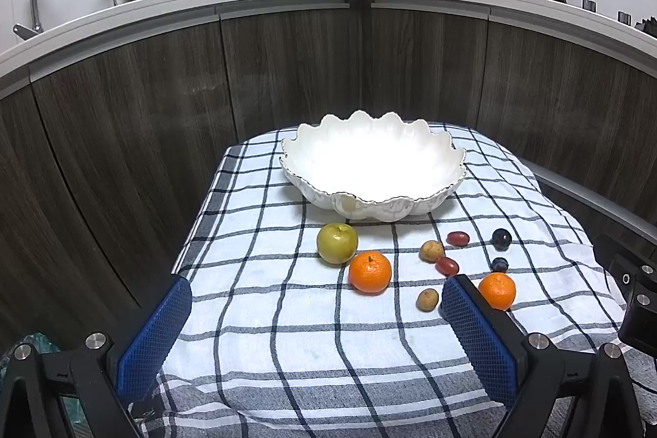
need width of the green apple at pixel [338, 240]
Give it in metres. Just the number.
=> 0.046
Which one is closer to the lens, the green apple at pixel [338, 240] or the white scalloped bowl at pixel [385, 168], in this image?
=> green apple
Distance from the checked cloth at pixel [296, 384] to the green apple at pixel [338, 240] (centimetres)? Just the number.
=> 16.0
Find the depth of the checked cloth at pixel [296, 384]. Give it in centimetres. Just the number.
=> 23.0
